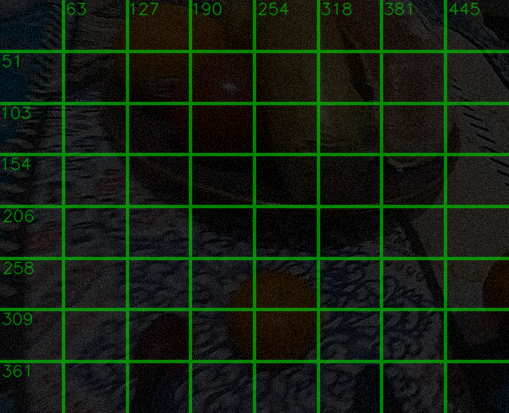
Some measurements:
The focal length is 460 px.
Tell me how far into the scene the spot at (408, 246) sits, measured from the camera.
20.1 centimetres
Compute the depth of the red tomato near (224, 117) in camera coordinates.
19.2 centimetres
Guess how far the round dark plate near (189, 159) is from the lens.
20.8 centimetres
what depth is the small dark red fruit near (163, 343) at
14.8 centimetres
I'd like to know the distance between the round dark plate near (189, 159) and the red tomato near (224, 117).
2.8 centimetres
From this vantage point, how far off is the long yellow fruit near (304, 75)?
16.5 centimetres
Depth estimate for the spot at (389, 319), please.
17.7 centimetres
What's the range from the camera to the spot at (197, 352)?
16.0 centimetres
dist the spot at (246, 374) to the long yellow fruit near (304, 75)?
11.1 centimetres
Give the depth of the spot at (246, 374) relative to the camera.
15.7 centimetres
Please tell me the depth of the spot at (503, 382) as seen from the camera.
16.0 centimetres
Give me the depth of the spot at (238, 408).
14.7 centimetres
